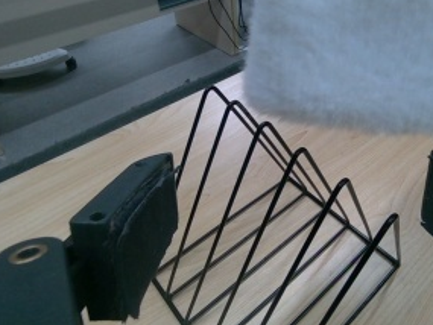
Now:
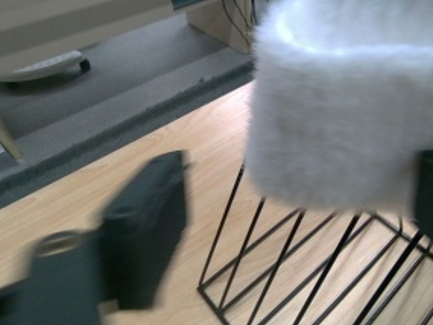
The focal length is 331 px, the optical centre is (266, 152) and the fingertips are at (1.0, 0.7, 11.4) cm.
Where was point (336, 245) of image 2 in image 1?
[287, 236]
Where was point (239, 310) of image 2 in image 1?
[186, 296]
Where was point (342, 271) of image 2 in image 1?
[289, 260]
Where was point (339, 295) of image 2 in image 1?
[282, 283]
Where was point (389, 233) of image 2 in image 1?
[339, 225]
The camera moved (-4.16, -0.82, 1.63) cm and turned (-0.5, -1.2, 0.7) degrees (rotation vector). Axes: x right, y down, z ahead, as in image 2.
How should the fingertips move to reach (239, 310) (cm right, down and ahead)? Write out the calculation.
Match in image 1: (186, 296)
Lens distortion: small
With the camera's turn undone = (186, 296) rotated by (0.5, 1.2, -0.7) degrees = (195, 293)
Disparity in x = 195 - 239 = -44 px
Pixels from centre = 195 - 266 = -71 px
Depth = (focal length × move right - pixels from centre × move ahead) / disparity = (331 × (-4.16) - (-71) × 1.63) / (-44) = (-1376.96 - (-115.73)) / (-44) = -1261.23 / (-44) = 28.7 cm
Right of the camera ≈ -2.3 cm
Down from the camera ≈ 13.8 cm
From the fingertips = (right, down, depth) - fingertips = (-2.3, 13.8, 28.7) - (1.0, 0.7, 11.4) = (-3.3, 13.1, 17.3) cm
Between the fingers? no
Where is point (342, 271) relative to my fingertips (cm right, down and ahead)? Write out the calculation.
Match in image 1: (289, 260)
Lens distortion: small
With the camera's turn undone = (289, 260) rotated by (0.5, 1.2, -0.7) degrees = (297, 257)
Disparity in x = 297 - 342 = -45 px
Pixels from centre = 297 - 266 = 31 px
Depth = (focal length × move right - pixels from centre × move ahead) / disparity = (331 × (-4.16) - 31 × 1.63) / (-45) = (-1376.96 - 50.53) / (-45) = -1427.49 / (-45) = 31.7 cm
Right of the camera = (x - centre x) × depth / focal length = (342 - 266) × 31.7 / 331 = 7.3 cm
Down from the camera = (y - centre y) × depth / focal length = (271 - 152) × 31.7 / 331 = 11.4 cm
From the fingertips = (right, down, depth) - fingertips = (7.3, 11.4, 31.7) - (1.0, 0.7, 11.4) = (6.3, 10.7, 20.3) cm
Between the fingers? no
